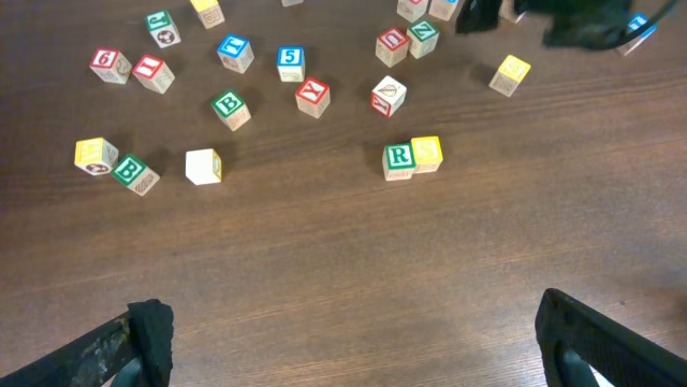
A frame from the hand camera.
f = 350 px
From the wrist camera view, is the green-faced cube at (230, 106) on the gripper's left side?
yes

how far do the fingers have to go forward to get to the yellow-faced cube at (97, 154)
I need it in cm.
About 29.3 cm.

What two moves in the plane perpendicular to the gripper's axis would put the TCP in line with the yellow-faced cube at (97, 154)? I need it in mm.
Move 275 mm to the left and 58 mm down.

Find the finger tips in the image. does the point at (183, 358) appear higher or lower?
In the image, the point at (183, 358) appears lower than the finger tips.

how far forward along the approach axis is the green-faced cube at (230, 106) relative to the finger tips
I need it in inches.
Approximately 13.2 in.

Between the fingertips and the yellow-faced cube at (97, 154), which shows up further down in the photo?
In the photo, the fingertips appear further down.

